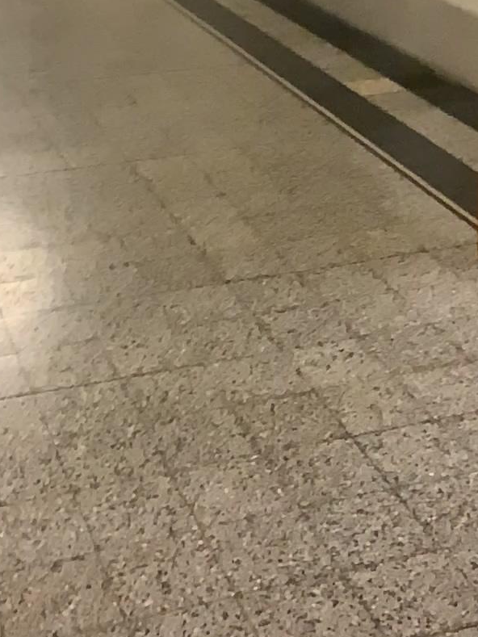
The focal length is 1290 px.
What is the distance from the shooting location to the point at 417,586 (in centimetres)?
231

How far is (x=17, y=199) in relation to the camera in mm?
3908

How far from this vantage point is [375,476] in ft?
8.56

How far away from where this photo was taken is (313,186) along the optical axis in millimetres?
4006

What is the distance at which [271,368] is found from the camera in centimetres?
300

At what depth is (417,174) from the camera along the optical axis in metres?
4.09

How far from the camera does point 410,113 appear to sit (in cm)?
457

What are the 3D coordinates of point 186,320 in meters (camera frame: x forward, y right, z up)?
(3.21, -0.13, 0.00)

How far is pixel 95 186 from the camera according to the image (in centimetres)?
400

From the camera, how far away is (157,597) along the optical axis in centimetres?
228
